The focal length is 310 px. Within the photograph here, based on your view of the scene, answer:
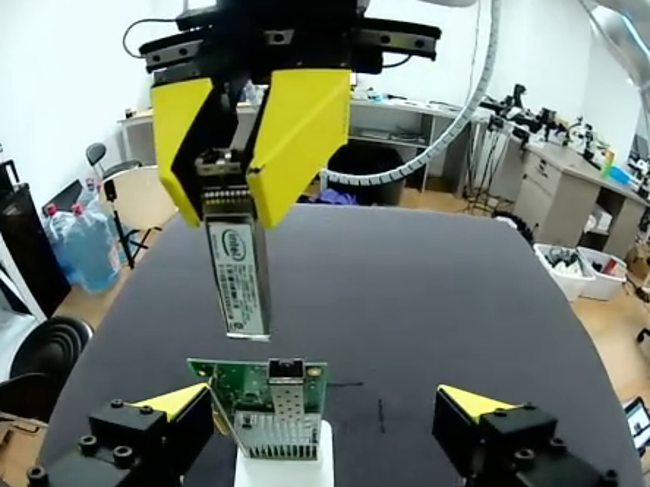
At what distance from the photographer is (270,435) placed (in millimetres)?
165

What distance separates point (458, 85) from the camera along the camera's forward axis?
7.674 ft

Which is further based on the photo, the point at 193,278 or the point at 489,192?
the point at 489,192

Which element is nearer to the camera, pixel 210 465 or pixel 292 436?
pixel 292 436

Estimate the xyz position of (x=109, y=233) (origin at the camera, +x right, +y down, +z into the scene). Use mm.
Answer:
(-1185, -90, 1397)

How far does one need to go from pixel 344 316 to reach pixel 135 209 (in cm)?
122.8

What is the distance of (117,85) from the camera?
6.473ft

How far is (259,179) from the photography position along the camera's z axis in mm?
86

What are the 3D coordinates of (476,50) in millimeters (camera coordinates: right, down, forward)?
(1326, -1759, 2102)

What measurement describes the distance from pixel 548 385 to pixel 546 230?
171.0 cm

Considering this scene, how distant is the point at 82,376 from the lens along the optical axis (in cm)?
24.4

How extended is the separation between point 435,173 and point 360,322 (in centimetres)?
281.6

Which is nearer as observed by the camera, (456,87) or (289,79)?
(289,79)

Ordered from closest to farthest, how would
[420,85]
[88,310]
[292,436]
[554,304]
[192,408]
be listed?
[192,408] < [292,436] < [554,304] < [88,310] < [420,85]

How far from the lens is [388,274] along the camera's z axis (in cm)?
42.1

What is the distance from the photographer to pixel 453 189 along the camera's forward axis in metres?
2.718

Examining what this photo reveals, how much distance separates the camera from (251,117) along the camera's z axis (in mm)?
2539

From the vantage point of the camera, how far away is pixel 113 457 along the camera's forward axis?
48 millimetres

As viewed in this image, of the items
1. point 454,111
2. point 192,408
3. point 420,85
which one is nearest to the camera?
point 192,408

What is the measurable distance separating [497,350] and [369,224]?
0.987ft

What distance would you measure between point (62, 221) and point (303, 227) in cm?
164.3

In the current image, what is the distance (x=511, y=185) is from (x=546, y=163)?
570mm

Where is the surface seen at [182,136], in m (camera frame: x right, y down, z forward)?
(-0.049, -0.039, 0.095)
